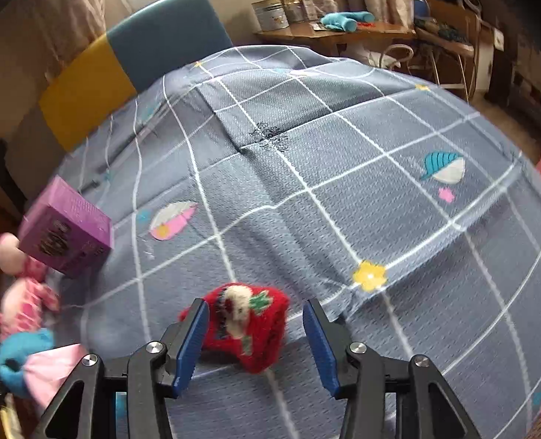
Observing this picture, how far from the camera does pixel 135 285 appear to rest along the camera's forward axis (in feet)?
0.69

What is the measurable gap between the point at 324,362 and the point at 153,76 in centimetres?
86.4

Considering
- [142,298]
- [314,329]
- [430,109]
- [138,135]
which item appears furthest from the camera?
[138,135]

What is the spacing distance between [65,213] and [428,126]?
0.47m

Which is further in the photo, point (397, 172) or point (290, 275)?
point (397, 172)

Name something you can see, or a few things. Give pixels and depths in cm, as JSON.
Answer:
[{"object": "small red knitted toy", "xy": [249, 324], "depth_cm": 13.2}, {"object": "grey checked bedspread", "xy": [335, 176], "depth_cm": 22.6}]

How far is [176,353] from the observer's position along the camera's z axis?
0.07 meters

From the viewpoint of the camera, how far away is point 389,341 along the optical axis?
12.7cm

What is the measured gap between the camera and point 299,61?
0.43 metres

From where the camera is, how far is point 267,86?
12.92 inches

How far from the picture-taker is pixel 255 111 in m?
0.31

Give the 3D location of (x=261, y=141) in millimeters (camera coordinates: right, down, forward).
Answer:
(-10, -100, 280)

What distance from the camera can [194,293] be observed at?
0.19m

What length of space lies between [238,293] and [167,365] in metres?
0.08

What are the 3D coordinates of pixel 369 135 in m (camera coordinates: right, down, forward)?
(0.122, -0.105, 0.249)

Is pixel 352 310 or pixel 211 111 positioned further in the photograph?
pixel 211 111

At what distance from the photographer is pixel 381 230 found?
0.18 meters

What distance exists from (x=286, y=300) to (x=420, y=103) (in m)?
0.35
